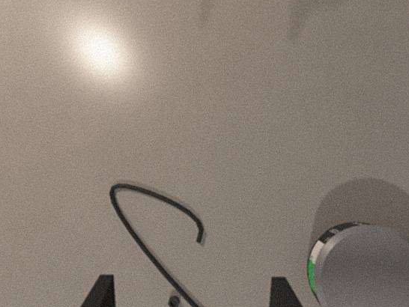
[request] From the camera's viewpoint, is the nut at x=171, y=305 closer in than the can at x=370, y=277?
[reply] nope
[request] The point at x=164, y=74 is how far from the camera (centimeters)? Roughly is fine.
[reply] 30 centimeters
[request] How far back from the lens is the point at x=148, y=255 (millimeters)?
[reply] 270 millimeters
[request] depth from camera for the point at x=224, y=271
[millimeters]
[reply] 262 millimeters
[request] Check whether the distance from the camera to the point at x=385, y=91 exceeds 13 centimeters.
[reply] yep
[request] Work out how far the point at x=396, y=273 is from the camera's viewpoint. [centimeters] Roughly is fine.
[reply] 21 centimeters
